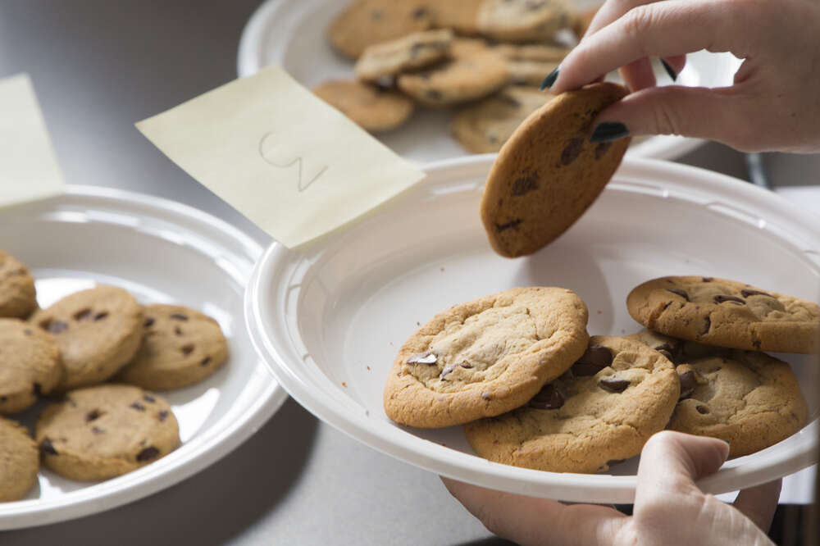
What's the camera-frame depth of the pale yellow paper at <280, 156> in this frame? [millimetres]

Roughly 401 millimeters from the viewpoint.

